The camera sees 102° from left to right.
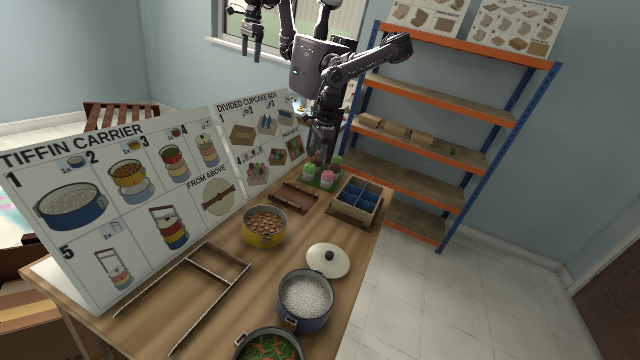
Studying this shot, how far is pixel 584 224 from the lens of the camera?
1913 mm

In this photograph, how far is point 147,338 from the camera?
44.6 cm

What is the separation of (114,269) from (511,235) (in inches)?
102.34

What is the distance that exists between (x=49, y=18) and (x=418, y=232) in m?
3.452

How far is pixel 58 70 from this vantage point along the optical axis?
2290mm

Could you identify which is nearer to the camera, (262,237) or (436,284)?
(262,237)

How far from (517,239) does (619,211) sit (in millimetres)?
626

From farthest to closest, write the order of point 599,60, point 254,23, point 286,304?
point 599,60, point 254,23, point 286,304

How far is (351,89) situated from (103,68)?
2.507 m

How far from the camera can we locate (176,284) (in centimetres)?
53.8

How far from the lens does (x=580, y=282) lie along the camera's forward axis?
1864 mm

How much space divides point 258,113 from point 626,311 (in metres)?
2.323

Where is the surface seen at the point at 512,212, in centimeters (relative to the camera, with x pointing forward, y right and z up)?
(207.5, 154.2, -26.0)

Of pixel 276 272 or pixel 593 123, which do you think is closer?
pixel 276 272

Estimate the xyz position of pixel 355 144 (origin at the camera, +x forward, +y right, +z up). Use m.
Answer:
(2.340, 0.321, 0.321)

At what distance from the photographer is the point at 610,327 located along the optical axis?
1.557 meters

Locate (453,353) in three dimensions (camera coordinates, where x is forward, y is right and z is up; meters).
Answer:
(1.371, 0.706, -0.918)

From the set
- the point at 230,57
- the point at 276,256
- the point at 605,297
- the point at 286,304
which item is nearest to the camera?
the point at 286,304

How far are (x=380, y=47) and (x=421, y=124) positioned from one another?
51.12 inches

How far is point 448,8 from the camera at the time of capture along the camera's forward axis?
1.524 m

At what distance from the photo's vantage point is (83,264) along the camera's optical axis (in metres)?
0.444

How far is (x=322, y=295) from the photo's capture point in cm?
54.9

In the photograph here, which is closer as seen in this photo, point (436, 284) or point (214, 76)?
point (436, 284)
